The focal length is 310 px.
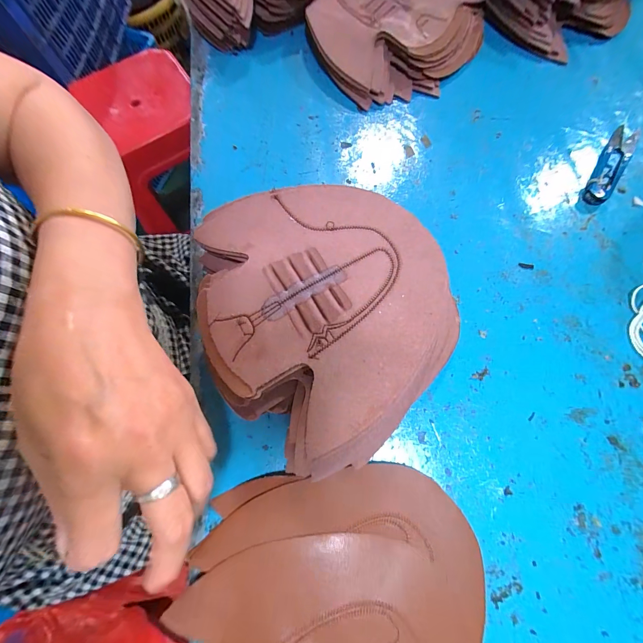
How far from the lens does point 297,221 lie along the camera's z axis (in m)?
0.225

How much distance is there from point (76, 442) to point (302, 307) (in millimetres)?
131

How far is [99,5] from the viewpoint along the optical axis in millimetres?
924

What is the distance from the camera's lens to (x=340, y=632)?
0.609 ft

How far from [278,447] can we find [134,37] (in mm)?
1432

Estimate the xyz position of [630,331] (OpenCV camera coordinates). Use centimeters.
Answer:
(24.9, 0.8, 24.6)

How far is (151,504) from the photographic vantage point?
0.458 feet

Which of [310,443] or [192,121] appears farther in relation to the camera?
[192,121]

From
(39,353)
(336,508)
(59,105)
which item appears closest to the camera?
(39,353)

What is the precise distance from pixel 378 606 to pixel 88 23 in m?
1.421

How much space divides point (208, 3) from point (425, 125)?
10.77 inches

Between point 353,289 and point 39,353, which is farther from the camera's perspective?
point 353,289

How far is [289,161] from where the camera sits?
31.4 centimetres

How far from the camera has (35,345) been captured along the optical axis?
14.1 centimetres

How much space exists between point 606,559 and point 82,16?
147.9 cm

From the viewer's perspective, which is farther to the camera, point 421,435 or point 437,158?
point 437,158

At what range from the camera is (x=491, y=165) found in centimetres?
30.5

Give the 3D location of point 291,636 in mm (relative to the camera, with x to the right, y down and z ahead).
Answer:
(-18, 191, 185)

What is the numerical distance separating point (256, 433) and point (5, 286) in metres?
0.176

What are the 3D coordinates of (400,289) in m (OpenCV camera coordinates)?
(0.054, -0.021, 0.206)

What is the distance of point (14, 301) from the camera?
0.172 metres

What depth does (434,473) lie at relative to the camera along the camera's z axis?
222 millimetres

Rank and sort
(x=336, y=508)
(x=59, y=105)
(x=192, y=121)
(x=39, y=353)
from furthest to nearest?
1. (x=192, y=121)
2. (x=59, y=105)
3. (x=336, y=508)
4. (x=39, y=353)
